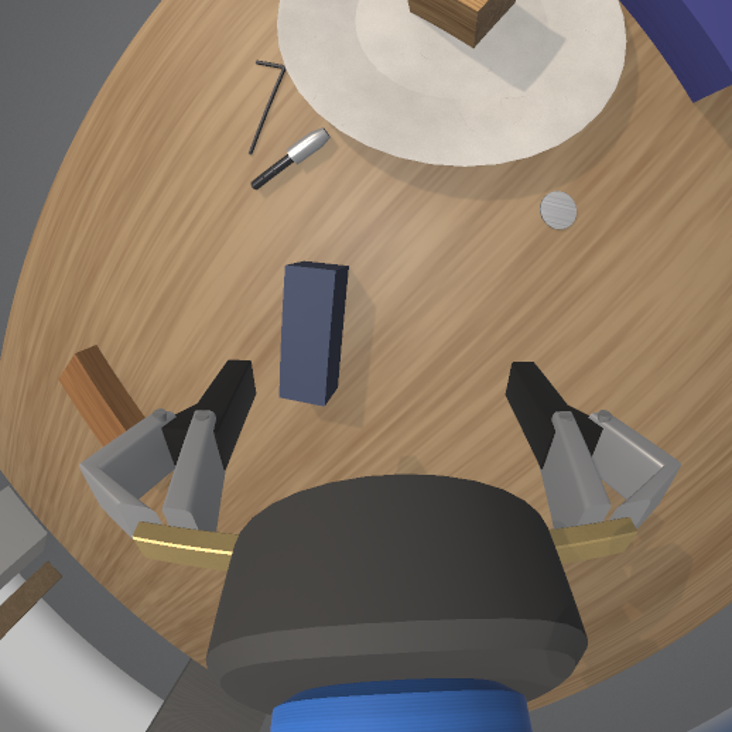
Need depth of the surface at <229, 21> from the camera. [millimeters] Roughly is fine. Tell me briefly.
Approximately 190 mm.
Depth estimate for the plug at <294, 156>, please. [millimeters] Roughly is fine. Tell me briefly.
About 205 mm from the camera.
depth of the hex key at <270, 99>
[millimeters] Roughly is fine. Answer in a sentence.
The camera is 203 mm from the hex key at <270, 99>.
